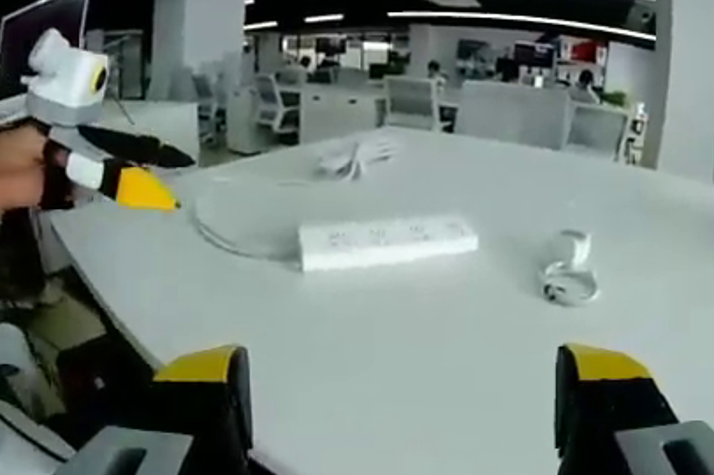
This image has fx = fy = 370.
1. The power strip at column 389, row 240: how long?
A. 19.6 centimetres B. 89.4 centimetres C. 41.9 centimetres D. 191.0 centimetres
A
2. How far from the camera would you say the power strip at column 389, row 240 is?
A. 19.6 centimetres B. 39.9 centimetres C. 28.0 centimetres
B
